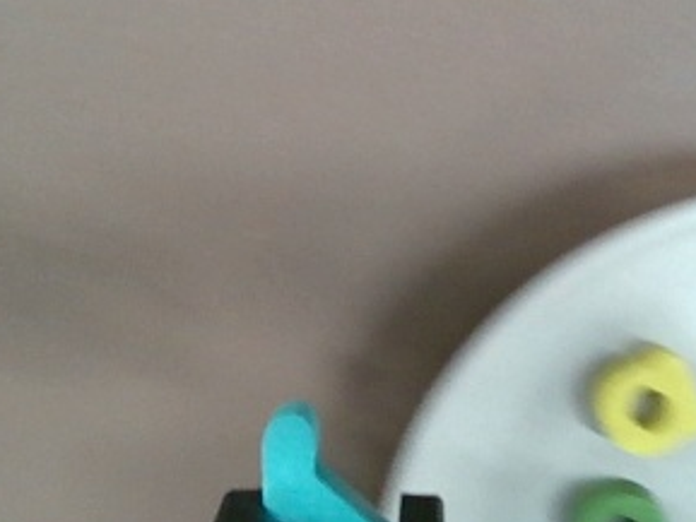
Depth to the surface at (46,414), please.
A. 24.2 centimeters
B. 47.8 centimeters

A. 24.2 centimeters

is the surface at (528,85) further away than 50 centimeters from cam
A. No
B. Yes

A. No

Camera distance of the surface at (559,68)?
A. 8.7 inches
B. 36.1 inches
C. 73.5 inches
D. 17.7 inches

A. 8.7 inches

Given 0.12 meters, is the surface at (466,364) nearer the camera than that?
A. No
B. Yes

A. No

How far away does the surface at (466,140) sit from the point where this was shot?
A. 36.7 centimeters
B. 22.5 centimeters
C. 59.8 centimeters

B. 22.5 centimeters

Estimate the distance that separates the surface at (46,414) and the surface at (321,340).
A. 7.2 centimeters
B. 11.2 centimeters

A. 7.2 centimeters

